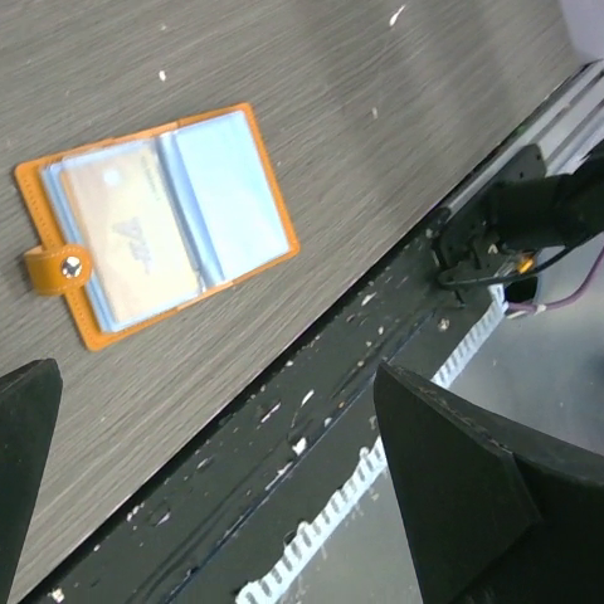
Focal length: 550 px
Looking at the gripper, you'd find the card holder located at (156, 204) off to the left in this shot.
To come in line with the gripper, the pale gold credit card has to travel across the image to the right.
